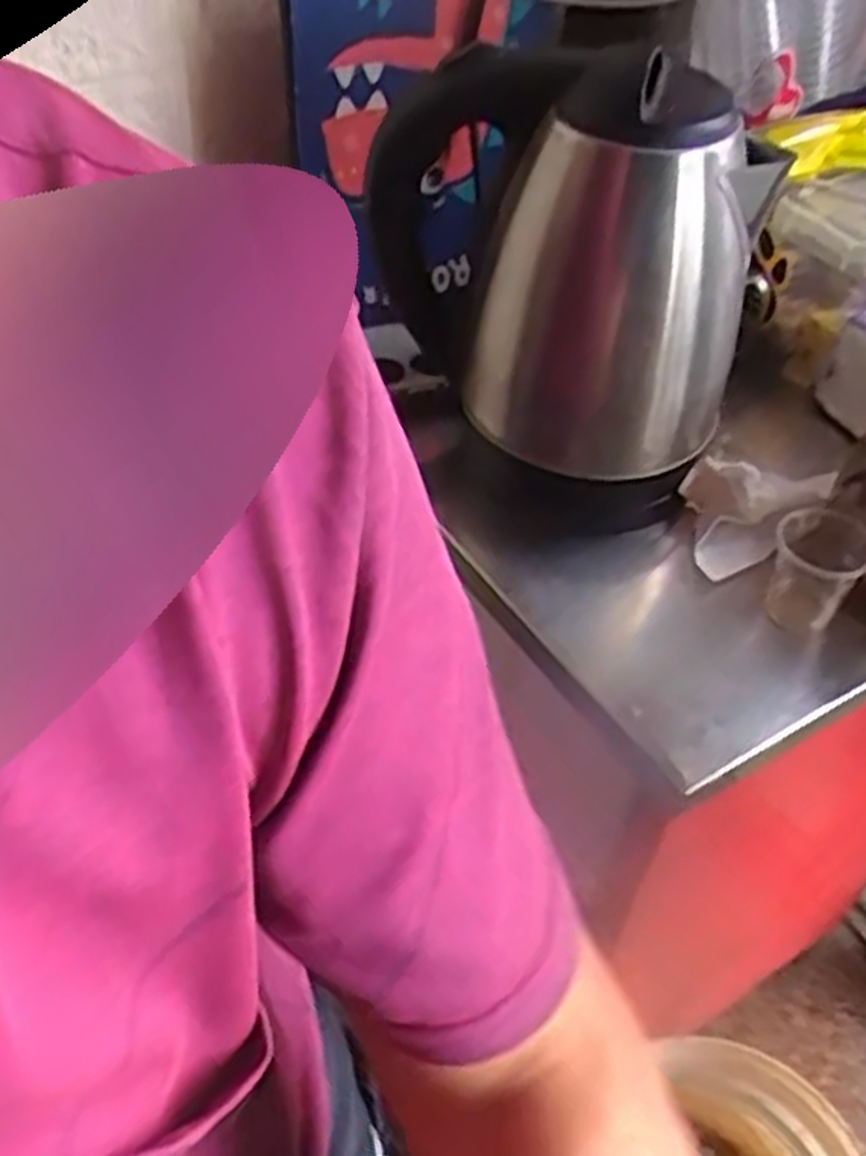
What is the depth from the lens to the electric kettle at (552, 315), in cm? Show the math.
Edges: (577, 49), (577, 528)
Actual size parallel to the image plane ≈ 27.5 cm
Size in pixels = 528 - 49 = 479 px
Focal length ≈ 1030 px
Distance = focal length × actual size / size in pixels = 1030 × 27.5 / 479 = 59.1 cm
